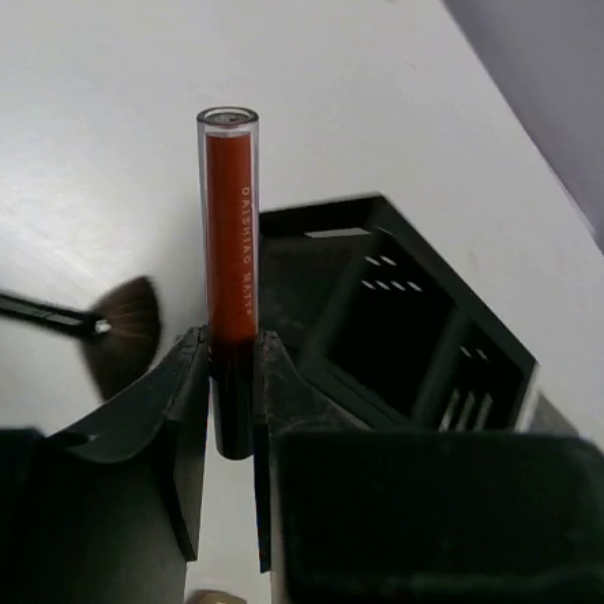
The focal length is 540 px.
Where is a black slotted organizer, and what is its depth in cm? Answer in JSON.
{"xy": [376, 321], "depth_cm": 36.8}
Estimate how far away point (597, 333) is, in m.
0.685
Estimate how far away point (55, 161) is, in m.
0.310
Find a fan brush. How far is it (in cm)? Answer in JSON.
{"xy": [119, 331], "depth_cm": 33.2}
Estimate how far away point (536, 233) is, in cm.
59.5
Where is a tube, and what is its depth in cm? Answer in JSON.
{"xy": [225, 127], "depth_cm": 11.2}
